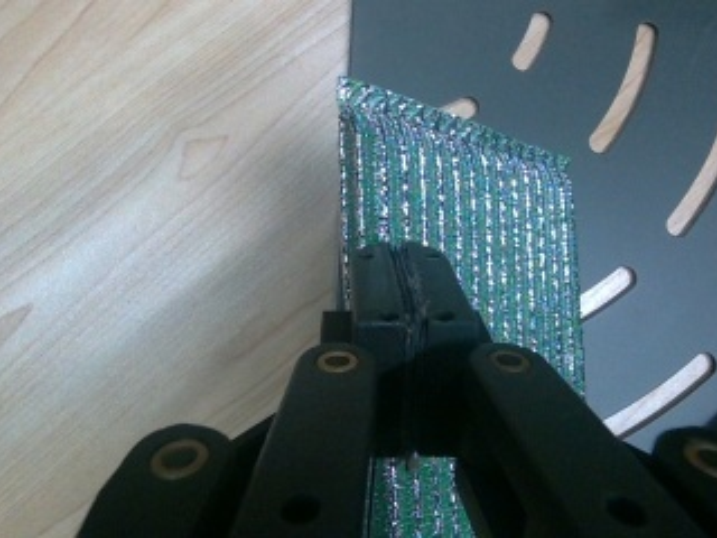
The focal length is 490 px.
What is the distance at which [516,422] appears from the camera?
0.200ft

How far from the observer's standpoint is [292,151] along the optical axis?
166 millimetres

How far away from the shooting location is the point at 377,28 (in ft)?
0.569

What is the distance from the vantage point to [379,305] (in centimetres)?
8.5

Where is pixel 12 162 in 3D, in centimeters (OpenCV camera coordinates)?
(-11.5, -3.5, 15.8)

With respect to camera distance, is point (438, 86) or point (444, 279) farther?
point (438, 86)

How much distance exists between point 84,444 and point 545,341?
0.475 feet

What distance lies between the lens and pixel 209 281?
6.25 inches

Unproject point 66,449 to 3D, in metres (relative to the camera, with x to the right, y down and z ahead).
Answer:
(-0.091, 0.056, 0.149)

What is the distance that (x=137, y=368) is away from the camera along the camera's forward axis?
0.153 meters

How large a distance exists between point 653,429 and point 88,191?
0.205 meters

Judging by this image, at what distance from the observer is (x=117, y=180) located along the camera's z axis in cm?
16.0

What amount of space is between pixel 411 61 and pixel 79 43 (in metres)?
0.115

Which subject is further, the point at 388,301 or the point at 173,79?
the point at 173,79

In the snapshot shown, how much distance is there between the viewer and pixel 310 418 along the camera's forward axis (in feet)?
0.203

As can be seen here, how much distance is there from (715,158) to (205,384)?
0.197m

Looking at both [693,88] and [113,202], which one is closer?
[113,202]
